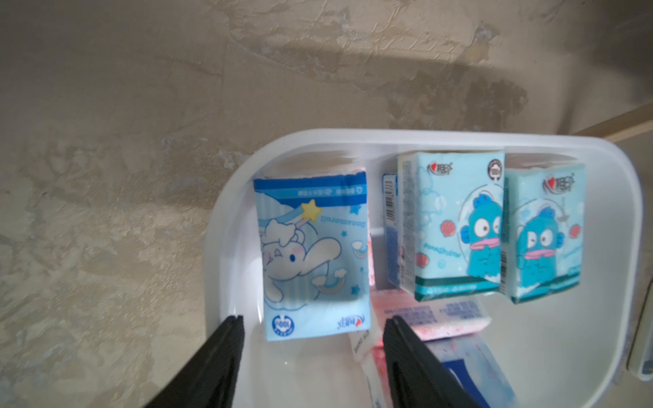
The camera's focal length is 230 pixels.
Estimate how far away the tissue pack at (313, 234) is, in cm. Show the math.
True size ~ 6.8 cm
Edges: (309, 177), (321, 335)
Size in the image = sqrt((321 - 309)**2 + (335 - 177)**2) = 158 px
Depth = focal length * true size / size in the image = 230 * 6.8 / 158 = 9.9 cm
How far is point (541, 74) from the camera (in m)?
0.185
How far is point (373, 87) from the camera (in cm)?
15.7
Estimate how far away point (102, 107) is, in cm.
12.6
